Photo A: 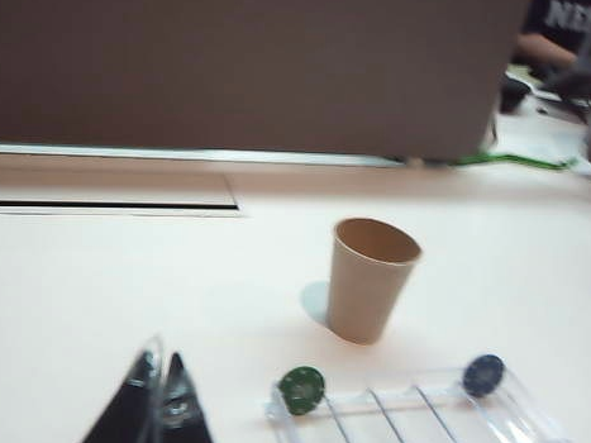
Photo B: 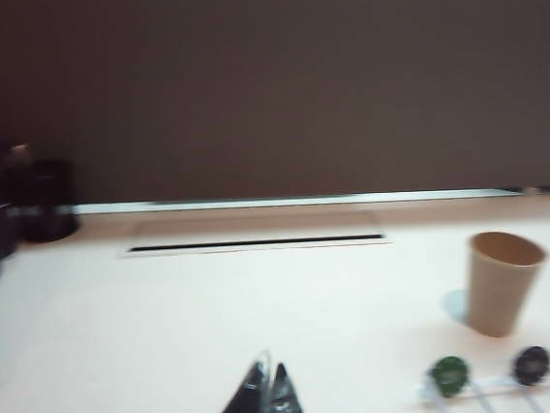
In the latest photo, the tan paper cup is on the right.
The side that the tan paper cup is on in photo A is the right.
